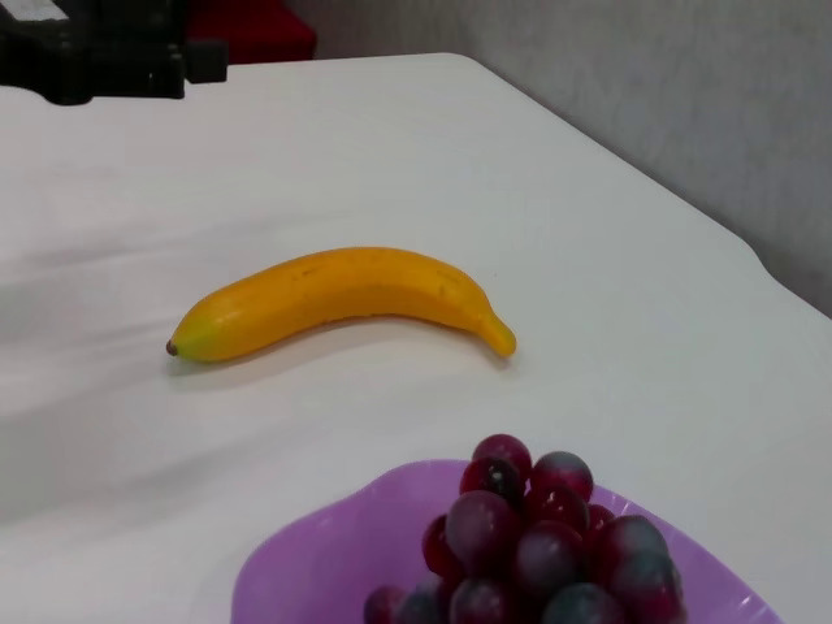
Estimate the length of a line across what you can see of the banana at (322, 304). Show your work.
Real size ≈ 17.2 cm
Endpoints: (193, 307), (489, 301)
Size in pixels = √((489 − 193)² + (307 − 301)²) = 296 px
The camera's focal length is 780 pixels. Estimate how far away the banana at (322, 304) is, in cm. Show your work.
Depth = focal length × real size / size in pixels = 780 × 17.2 / 296 = 45.3 cm
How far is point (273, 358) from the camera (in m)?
0.45
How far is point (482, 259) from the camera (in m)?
0.56
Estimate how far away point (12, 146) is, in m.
0.58
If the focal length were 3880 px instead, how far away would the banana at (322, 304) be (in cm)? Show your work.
Depth = focal length × real size / size in pixels = 3880 × 17.2 / 296 = 225.5 cm
